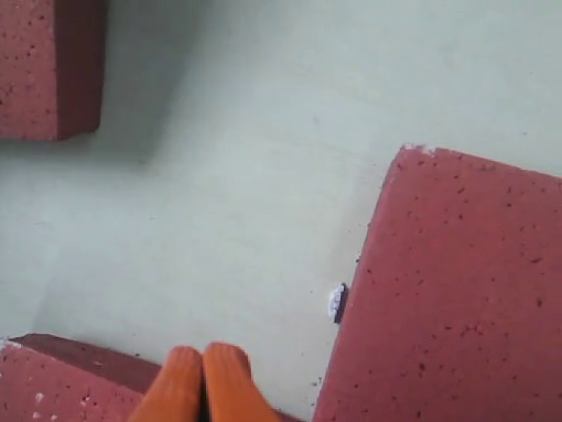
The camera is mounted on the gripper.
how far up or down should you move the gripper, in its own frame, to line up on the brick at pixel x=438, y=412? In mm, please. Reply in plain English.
The TCP, moving up or down in the gripper's own frame to center on the brick at pixel x=438, y=412, needs to go 47 mm down.
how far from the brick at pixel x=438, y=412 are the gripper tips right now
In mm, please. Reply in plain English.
The distance from the fingertips to the brick at pixel x=438, y=412 is 105 mm.
